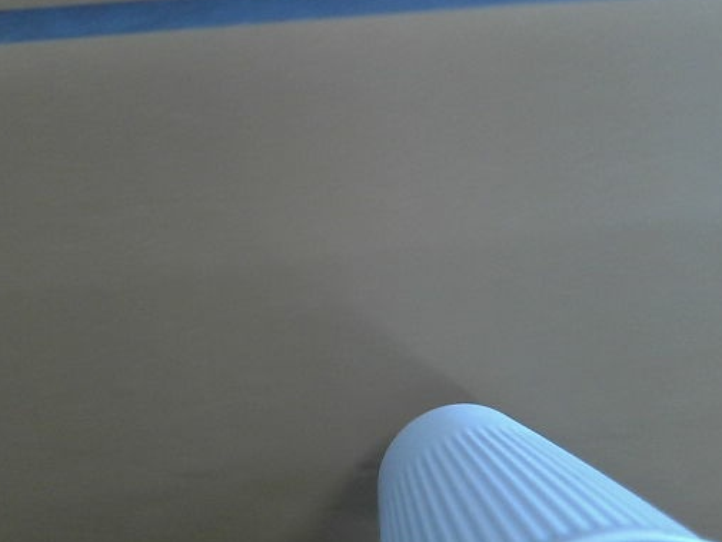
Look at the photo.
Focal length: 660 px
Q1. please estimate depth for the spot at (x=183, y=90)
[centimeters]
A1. It's roughly 22.6 cm from the lens.

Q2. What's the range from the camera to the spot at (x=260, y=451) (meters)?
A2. The camera is 0.232 m from the spot at (x=260, y=451).

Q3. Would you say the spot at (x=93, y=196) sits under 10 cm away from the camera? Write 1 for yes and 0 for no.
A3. 0

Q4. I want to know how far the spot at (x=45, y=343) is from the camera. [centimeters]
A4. Its depth is about 22.3 cm.

